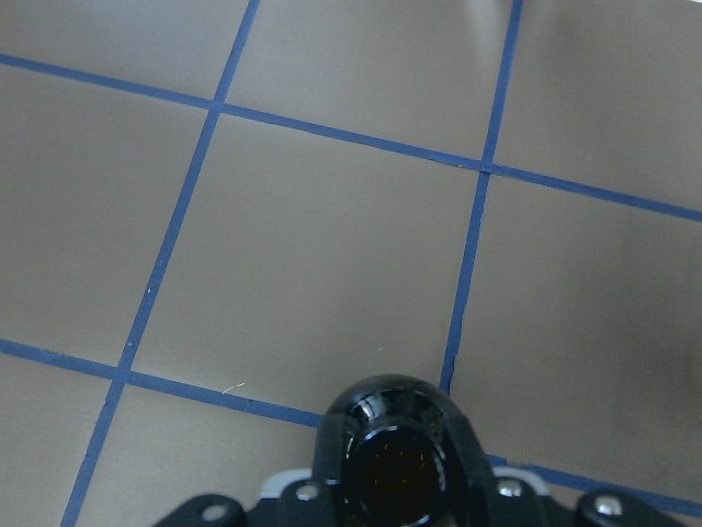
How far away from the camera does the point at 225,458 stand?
370 millimetres

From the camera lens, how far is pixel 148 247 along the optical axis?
0.413 m

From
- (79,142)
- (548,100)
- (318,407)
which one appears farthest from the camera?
(548,100)

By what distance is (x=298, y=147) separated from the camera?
444mm

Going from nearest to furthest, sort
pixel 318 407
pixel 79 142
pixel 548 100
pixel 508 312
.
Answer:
pixel 318 407
pixel 508 312
pixel 79 142
pixel 548 100

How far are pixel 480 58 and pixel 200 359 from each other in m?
0.367

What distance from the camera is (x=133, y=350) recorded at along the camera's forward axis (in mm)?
389

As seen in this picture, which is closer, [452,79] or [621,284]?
[621,284]

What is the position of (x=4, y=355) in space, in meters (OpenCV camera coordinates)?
(-0.267, 0.070, 0.384)

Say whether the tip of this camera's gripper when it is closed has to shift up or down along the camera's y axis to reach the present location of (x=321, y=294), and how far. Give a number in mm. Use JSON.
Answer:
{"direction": "up", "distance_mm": 33}

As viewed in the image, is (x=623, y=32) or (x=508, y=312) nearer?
(x=508, y=312)

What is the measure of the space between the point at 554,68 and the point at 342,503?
467 mm

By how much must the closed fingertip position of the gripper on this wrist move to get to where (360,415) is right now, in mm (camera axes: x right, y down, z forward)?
(-10, -7, 9)

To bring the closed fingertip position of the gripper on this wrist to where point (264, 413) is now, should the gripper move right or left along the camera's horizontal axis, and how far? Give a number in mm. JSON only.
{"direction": "left", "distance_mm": 80}

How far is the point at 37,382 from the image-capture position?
0.380 m

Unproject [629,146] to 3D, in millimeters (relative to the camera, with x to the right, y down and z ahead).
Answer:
(247, -105, 457)

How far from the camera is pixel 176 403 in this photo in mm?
380

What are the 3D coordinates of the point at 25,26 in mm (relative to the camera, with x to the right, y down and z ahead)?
(-306, -219, 467)

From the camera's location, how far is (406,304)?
16.07 inches

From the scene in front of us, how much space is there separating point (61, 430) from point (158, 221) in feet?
0.568

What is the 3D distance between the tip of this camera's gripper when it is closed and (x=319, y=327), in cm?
24.3

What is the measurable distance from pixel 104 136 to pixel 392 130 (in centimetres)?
25.0

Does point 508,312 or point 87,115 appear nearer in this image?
point 508,312

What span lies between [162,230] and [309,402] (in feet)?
0.605

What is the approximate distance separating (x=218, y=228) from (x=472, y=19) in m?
0.314

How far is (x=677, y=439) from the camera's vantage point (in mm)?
387

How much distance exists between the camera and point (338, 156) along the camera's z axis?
443 mm
